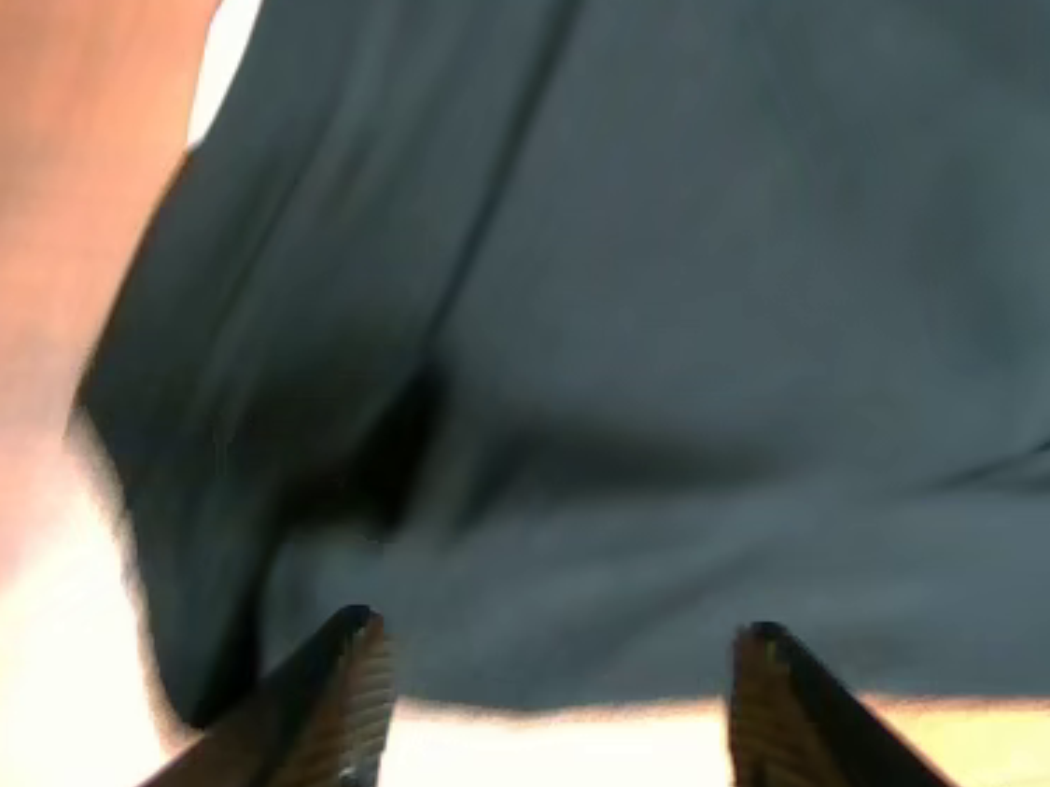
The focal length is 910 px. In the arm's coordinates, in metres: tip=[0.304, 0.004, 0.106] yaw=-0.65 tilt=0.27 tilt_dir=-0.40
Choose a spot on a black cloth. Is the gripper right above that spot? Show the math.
Black cloth: pixel (802, 245)
Going straight down, the gripper lands at: (426, 293)
Offset right in the image ≈ 0.089 m
Offset up in the image ≈ 0.005 m
Image right, in the arm's axes = (cos(yaw), sin(yaw)) = (cos(-0.65), sin(-0.65)) = (0.796, -0.605)
Image up, in the arm's axes = (-sin(yaw), cos(yaw)) = (0.605, 0.796)
Move = offset right × image right + offset up × image up = 0.089 × (0.796, -0.605) + 0.005 × (0.605, 0.796) = (0.074, -0.050) m
Target = tip + move = (0.304, 0.004) + (0.074, -0.050) = (0.378, -0.046) m
Length of the move = √(0.074² + (-0.050)²) = 0.089 m
Lined up (within 0.02 m)? 0.089 ≥ 0.02, so no
